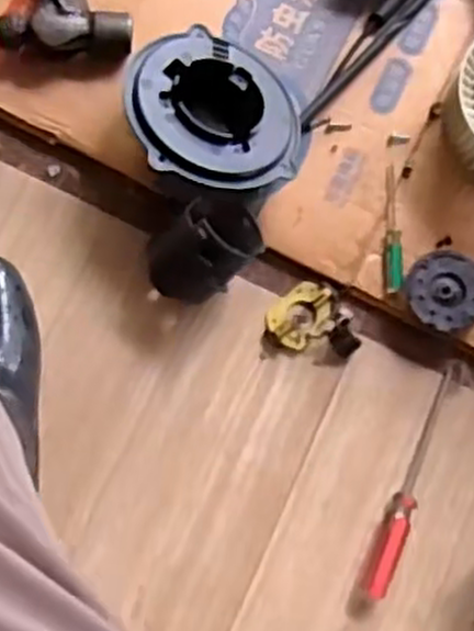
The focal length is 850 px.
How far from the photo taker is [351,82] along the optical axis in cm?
77.7

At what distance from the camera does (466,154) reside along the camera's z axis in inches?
29.87

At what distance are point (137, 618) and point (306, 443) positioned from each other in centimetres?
19.9

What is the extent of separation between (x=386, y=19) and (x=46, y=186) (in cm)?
35.0

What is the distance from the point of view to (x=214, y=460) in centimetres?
73.5

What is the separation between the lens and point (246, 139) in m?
0.700

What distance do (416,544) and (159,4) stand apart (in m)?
0.529

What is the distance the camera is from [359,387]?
755mm

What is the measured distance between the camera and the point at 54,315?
0.744 metres

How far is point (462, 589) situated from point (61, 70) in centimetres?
56.6

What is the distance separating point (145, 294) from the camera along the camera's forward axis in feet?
2.470

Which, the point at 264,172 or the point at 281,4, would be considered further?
the point at 281,4

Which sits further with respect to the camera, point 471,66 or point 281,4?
point 281,4

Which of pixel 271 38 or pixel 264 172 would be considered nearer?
pixel 264 172

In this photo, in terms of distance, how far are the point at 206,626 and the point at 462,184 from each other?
439 mm

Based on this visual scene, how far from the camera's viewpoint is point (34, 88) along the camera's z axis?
74.9 cm

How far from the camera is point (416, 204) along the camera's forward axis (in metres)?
0.767

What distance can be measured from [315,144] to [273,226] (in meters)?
0.088

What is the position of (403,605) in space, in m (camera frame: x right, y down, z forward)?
(0.136, 0.238, 0.734)

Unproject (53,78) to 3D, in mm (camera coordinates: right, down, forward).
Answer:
(-167, -215, 750)

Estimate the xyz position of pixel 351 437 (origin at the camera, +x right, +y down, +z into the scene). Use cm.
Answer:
(9.8, 10.4, 75.1)
